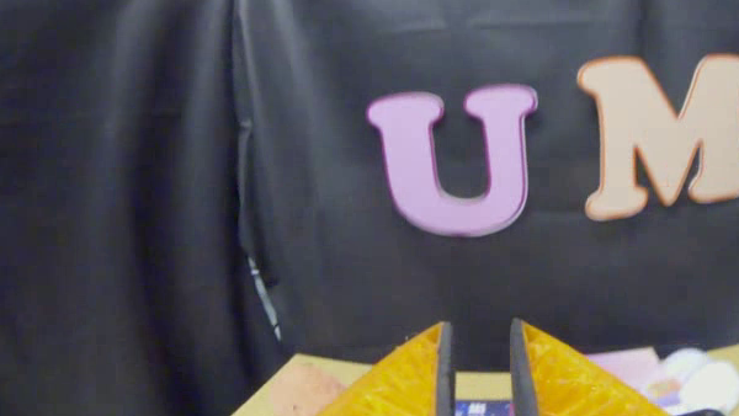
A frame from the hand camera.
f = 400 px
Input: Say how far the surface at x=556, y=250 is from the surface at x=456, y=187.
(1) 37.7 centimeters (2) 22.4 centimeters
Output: 2
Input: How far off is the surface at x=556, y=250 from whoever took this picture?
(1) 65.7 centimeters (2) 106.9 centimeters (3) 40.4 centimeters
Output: 1
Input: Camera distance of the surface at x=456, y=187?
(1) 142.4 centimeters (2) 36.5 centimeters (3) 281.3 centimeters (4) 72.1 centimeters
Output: 4
